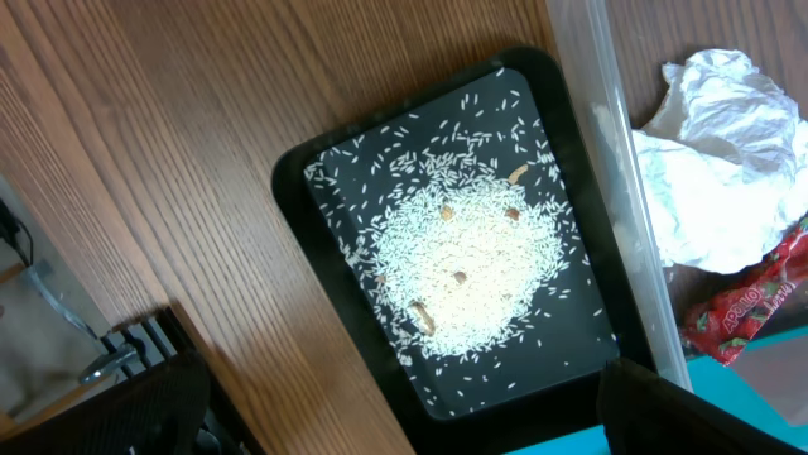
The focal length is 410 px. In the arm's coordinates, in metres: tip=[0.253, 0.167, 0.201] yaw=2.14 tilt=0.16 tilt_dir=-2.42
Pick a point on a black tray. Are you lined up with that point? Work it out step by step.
Black tray: pixel (548, 412)
Spot straight below the gripper: (412, 191)
Offset right in the image ≈ 0.113 m
Offset up in the image ≈ -0.177 m
Image right, in the arm's axes = (cos(yaw), sin(yaw)) = (cos(2.14), sin(2.14)) = (-0.539, 0.842)
Image up, in the arm's axes = (-sin(yaw), cos(yaw)) = (-0.842, -0.539)
Move = offset right × image right + offset up × image up = 0.113 × (-0.539, 0.842) + (-0.177) × (-0.842, -0.539) = (0.088, 0.191) m
Goal = tip + move = (0.253, 0.167) + (0.088, 0.191) = (0.341, 0.358) m
Distance to move = √(0.088² + 0.191²) = 0.210 m
Lined up (within 0.02 m)? 0.210 ≥ 0.02, so no
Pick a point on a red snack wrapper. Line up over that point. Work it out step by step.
Red snack wrapper: pixel (725, 321)
Spot straight below the gripper: (412, 191)
Offset right in the image ≈ 0.210 m
Offset up in the image ≈ -0.076 m
Image right, in the arm's axes = (cos(yaw), sin(yaw)) = (cos(2.14), sin(2.14)) = (-0.539, 0.842)
Image up, in the arm's axes = (-sin(yaw), cos(yaw)) = (-0.842, -0.539)
Move = offset right × image right + offset up × image up = 0.210 × (-0.539, 0.842) + (-0.076) × (-0.842, -0.539) = (-0.049, 0.218) m
Goal = tip + move = (0.253, 0.167) + (-0.049, 0.218) = (0.204, 0.385) m
Distance to move = √((-0.049)² + 0.218²) = 0.223 m
Lined up already (within 0.02 m)? 0.223 ≥ 0.02, so no
